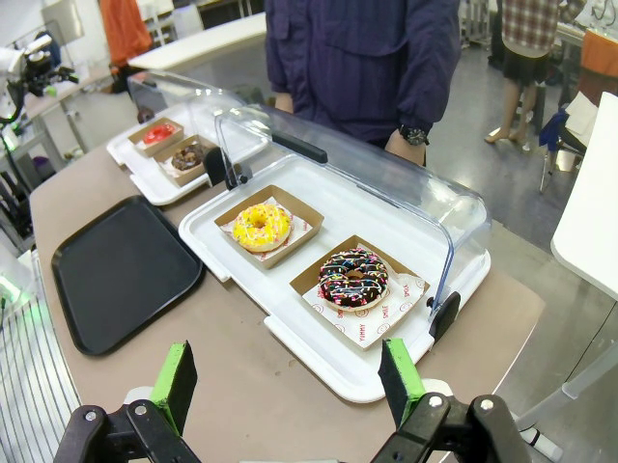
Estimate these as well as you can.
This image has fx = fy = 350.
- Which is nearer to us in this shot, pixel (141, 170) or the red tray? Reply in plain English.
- I don't see a red tray.
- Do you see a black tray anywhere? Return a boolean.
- True
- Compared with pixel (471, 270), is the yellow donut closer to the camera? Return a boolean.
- False
